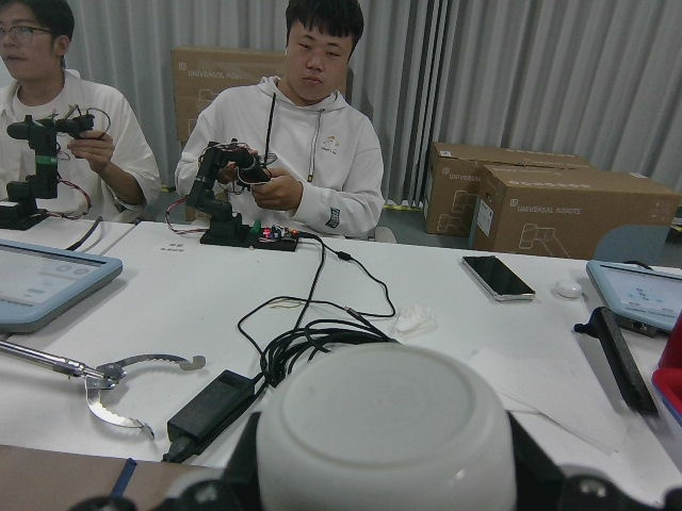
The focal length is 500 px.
[request] How far away from the viewer does the point at (74, 319) sit, in inches?
[reply] 29.6 inches
[request] How far away from the viewer does the IKEA cup at (384, 421) sit, in inches?
[reply] 4.4 inches
[request] How far away from the viewer does the point at (571, 278) sit, in inches?
[reply] 39.1 inches
